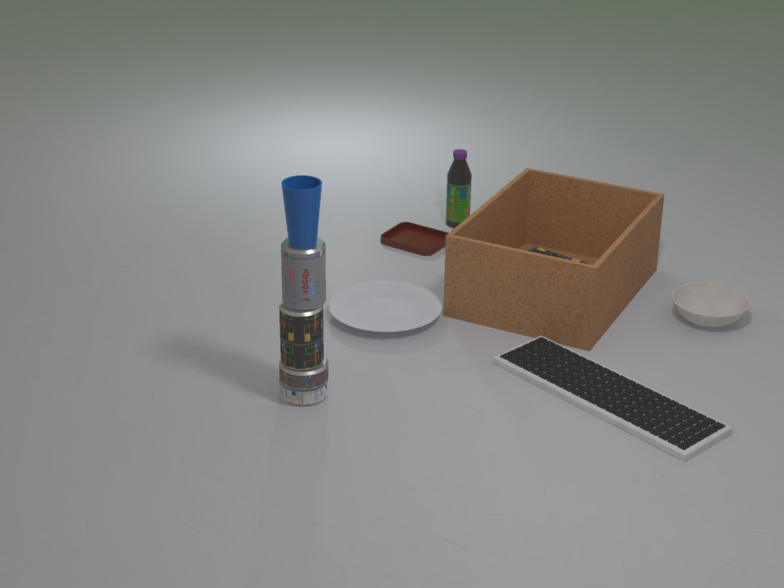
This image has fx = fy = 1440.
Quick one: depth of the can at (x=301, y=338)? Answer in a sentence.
The depth of the can at (x=301, y=338) is 2.41 meters.
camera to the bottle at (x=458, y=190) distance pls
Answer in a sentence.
The photo places the bottle at (x=458, y=190) at a depth of 3.12 meters.
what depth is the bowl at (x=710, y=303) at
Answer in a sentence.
From the viewpoint of this photo, the bowl at (x=710, y=303) is 2.82 meters away.
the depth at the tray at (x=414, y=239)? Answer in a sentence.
The distance from the camera to the tray at (x=414, y=239) is 3.10 meters.
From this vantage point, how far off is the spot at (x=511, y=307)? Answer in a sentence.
Along the camera's viewing axis, the spot at (x=511, y=307) is 2.70 meters out.
